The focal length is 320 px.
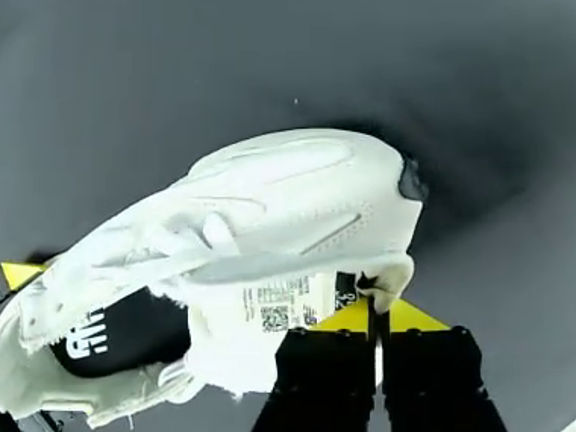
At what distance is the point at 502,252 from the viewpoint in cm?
18.5

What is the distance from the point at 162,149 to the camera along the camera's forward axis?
0.180 metres

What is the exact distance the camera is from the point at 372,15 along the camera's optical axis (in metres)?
0.158

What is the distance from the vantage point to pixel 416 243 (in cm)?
18.4

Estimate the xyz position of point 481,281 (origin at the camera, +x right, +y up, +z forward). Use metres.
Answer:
(0.131, -0.049, 0.189)

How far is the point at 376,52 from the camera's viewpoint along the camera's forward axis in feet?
0.534

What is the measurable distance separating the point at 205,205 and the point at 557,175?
234 millimetres

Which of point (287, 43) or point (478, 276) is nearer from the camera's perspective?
point (287, 43)

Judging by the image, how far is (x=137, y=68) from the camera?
171 mm

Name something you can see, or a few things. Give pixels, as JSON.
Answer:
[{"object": "dark insole", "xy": [114, 340]}, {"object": "tongue", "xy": [282, 302]}]

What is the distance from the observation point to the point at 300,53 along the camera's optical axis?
0.166m

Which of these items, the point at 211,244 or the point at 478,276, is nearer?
the point at 211,244

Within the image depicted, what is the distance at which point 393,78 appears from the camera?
16.6 centimetres

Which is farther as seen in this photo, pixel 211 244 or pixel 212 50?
pixel 212 50

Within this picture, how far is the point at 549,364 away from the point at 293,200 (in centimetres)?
30.0

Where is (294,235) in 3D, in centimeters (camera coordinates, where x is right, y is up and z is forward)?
(0.2, -0.7, 11.6)

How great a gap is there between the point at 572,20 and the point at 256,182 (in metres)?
0.275

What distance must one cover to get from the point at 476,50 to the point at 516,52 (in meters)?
0.035
